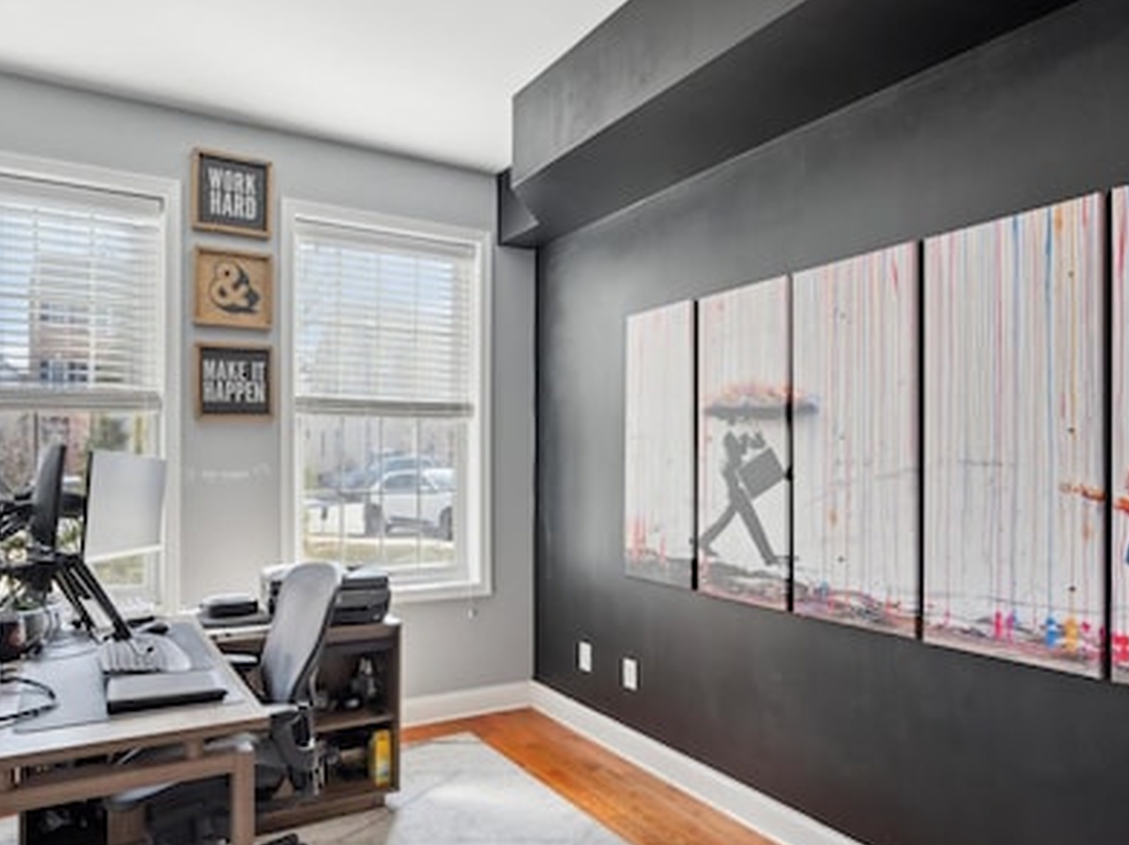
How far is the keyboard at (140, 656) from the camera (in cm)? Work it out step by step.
Endpoints: (99, 658), (189, 655)
True size ~ 24.8 cm
Apparent size = sqrt((189 - 99)**2 + (658 - 655)**2) = 90 px
Focal length ~ 790 px
Distance from the camera = focal length * true size / apparent size = 790 * 24.8 / 90 = 217.7 cm
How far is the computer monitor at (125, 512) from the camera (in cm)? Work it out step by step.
Endpoints: (118, 451), (118, 558)
True size ~ 32.3 cm
Apparent size = 558 - 451 = 107 px
Distance from the camera = focal length * true size / apparent size = 790 * 32.3 / 107 = 238.5 cm
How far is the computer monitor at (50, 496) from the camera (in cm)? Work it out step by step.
Endpoints: (54, 445), (44, 550)
True size ~ 28.4 cm
Apparent size = sqrt((54 - 44)**2 + (550 - 445)**2) = 105 px
Distance from the camera = focal length * true size / apparent size = 790 * 28.4 / 105 = 213.7 cm
